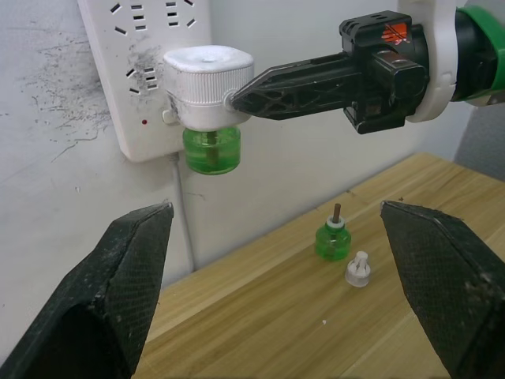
Tell me the coordinates of the mosquito repellent heater in the camera's frame of reference, where the axes are x forward, y left, z up, in cm.
18.4, 2.6, 6.1
